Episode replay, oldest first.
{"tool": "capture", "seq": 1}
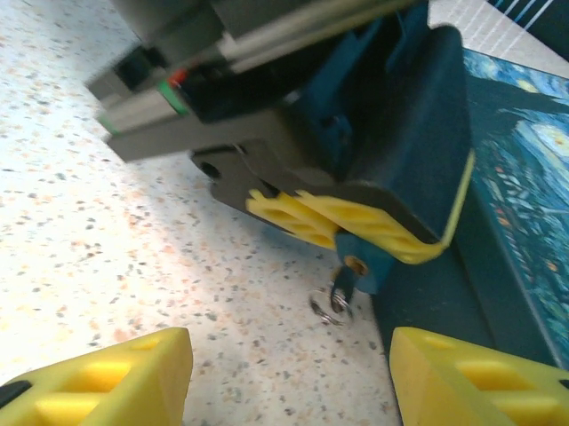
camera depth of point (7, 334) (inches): 4.5
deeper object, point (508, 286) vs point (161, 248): point (161, 248)
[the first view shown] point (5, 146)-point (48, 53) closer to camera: point (5, 146)
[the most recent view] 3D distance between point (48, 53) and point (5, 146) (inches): 2.8
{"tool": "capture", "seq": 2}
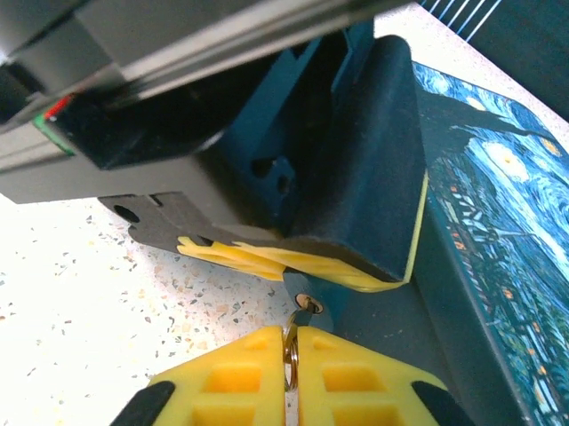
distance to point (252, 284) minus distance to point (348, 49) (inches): 3.6
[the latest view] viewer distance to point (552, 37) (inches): 17.6
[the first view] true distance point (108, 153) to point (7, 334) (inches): 3.4
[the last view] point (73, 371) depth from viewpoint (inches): 4.5
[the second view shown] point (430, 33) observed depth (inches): 18.2
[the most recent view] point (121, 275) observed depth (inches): 5.4
